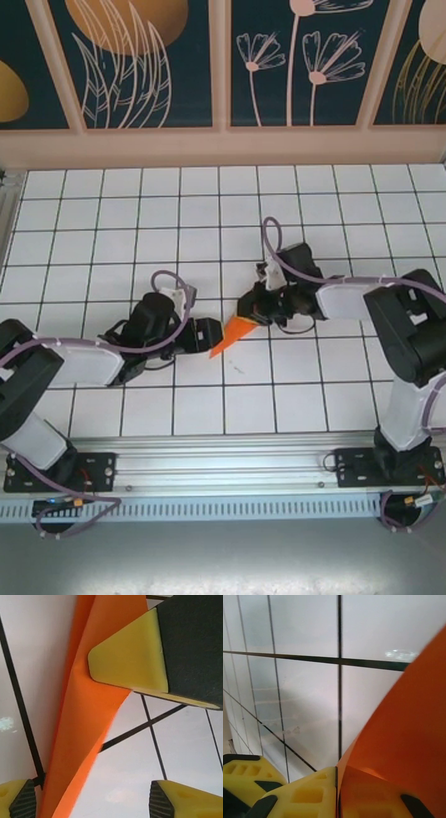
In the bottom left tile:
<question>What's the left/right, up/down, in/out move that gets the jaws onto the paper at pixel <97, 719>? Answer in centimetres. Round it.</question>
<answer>right by 0 cm, up by 0 cm and forward by 4 cm</answer>
